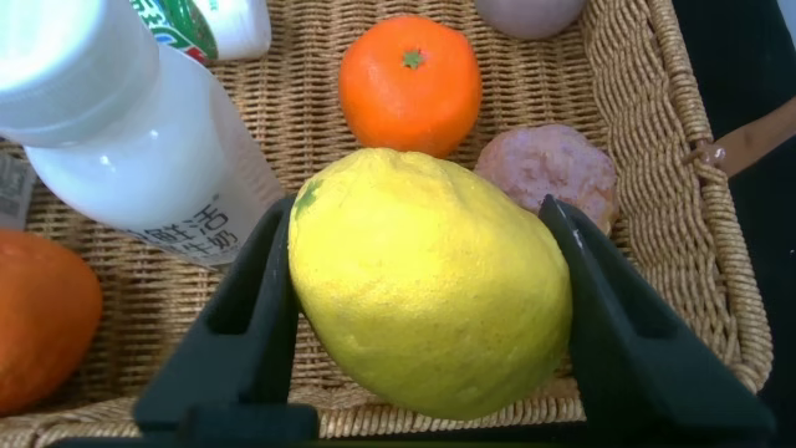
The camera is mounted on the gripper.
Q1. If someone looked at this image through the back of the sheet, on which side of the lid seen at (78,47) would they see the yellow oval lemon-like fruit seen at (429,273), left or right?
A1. left

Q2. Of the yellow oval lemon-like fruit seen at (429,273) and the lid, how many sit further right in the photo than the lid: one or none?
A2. one

